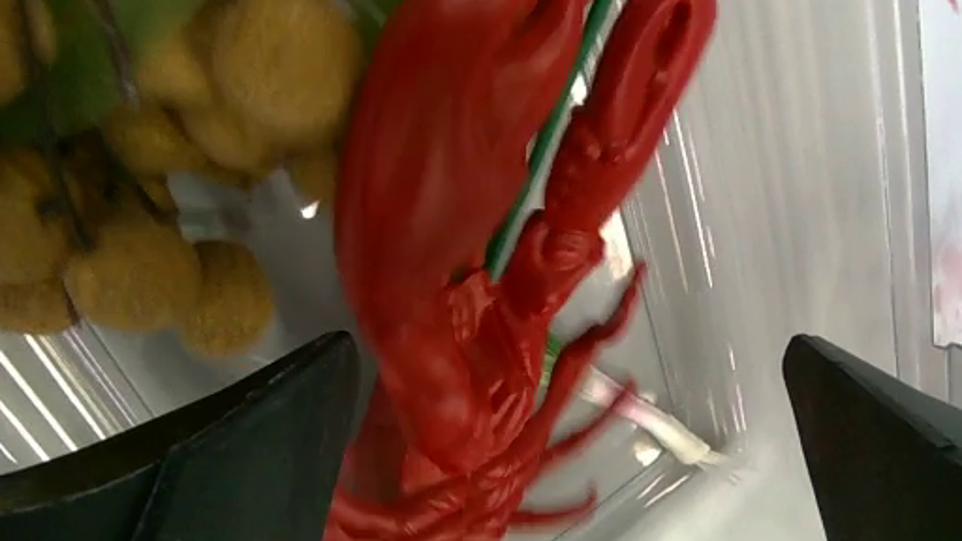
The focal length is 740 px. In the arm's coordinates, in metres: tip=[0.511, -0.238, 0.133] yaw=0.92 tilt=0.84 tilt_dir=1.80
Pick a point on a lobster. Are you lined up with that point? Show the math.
Lobster: pixel (476, 55)
Where the gripper would land if lowered straight down: (489, 297)
Gap right in the image ~ -0.022 m
Gap up in the image ~ 0.057 m
Image right, in the arm's axes = (cos(yaw), sin(yaw)) = (cos(0.92), sin(0.92)) = (0.606, 0.796)
Image up, in the arm's axes = (-sin(yaw), cos(yaw)) = (-0.796, 0.606)
Move = gap right * image right + gap up * image up = -0.022 * (0.606, 0.796) + 0.057 * (-0.796, 0.606) = (-0.059, 0.017) m
Goal = tip + move = (0.511, -0.238) + (-0.059, 0.017) = (0.452, -0.221) m
Length of the move = sqrt((-0.059)**2 + 0.017**2) = 0.061 m
Lined up (within 0.02 m)? 0.061 >= 0.02, so no
